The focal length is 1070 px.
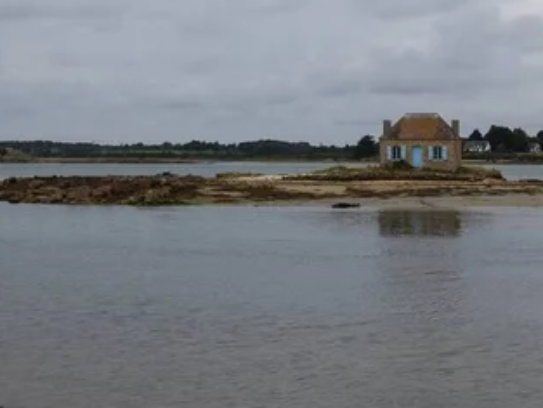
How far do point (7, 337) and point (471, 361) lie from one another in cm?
711

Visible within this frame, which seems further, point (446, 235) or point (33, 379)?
point (446, 235)

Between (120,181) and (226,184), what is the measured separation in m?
6.15

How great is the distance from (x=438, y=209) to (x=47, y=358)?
37.3 metres

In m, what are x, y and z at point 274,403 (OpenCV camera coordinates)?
(0.04, 2.26, 12.29)

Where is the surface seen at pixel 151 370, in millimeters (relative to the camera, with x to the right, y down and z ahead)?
(-1552, 2163, 14166)

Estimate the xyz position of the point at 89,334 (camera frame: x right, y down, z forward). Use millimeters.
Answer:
(-2844, 2031, 17064)

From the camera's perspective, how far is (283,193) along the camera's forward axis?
5898cm

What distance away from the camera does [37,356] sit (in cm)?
1521

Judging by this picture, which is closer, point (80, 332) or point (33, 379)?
point (33, 379)

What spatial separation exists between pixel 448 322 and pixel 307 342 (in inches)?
119

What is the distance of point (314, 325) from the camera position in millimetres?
17784

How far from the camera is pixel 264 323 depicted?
18043 millimetres

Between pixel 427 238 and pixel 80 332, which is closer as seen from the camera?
pixel 80 332

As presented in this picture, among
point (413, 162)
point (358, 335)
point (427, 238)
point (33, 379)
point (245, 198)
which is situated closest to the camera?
point (33, 379)

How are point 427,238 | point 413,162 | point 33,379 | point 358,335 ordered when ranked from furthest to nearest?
point 413,162
point 427,238
point 358,335
point 33,379

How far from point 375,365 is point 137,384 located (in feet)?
10.5

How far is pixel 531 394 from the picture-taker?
12485 mm

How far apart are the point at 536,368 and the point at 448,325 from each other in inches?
144

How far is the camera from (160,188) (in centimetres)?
5938

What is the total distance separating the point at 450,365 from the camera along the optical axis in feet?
46.9

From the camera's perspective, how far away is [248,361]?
14.6m

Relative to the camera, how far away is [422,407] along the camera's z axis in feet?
39.5
